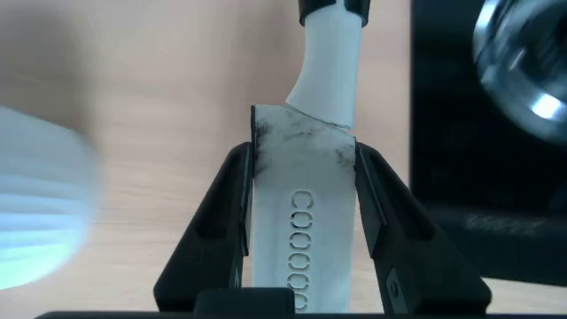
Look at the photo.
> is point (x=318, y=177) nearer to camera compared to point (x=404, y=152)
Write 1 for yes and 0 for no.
1
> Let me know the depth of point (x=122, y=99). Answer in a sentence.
The scene depth at point (x=122, y=99) is 344 millimetres.
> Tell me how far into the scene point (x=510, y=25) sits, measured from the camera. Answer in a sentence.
The range from the camera to point (x=510, y=25) is 322 millimetres.
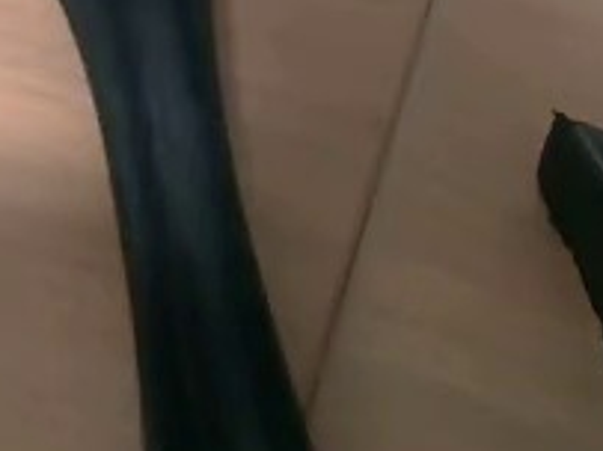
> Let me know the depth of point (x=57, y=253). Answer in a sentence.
The scene depth at point (x=57, y=253) is 150 millimetres.
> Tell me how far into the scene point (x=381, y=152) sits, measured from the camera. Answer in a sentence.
The range from the camera to point (x=381, y=152) is 160 millimetres.
